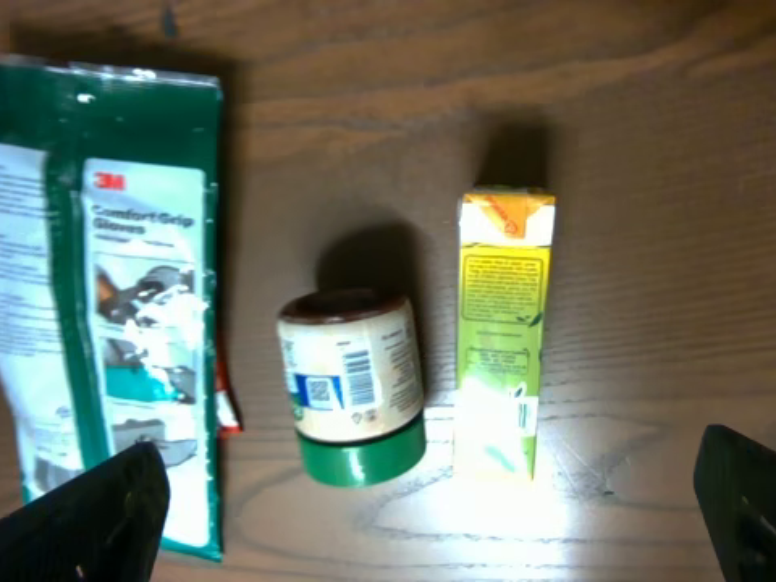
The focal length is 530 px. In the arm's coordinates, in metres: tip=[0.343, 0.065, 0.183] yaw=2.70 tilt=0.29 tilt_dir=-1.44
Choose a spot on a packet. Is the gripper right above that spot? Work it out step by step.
Packet: pixel (91, 136)
Going straight down, the gripper lands at: (471, 312)
Gap right in the image ~ -0.190 m
Gap up in the image ~ 0.077 m
Image right, in the arm's axes = (cos(yaw), sin(yaw)) = (cos(2.70), sin(2.70)) = (-0.904, 0.427)
Image up, in the arm's axes = (-sin(yaw), cos(yaw)) = (-0.427, -0.904)
Move = gap right * image right + gap up * image up = -0.190 * (-0.904, 0.427) + 0.077 * (-0.427, -0.904) = (0.139, -0.151) m
Goal = tip + move = (0.343, 0.065) + (0.139, -0.151) = (0.482, -0.086) m
Length of the move = sqrt(0.139**2 + (-0.151)**2) = 0.205 m
Lined up (within 0.02 m)? 0.205 >= 0.02, so no
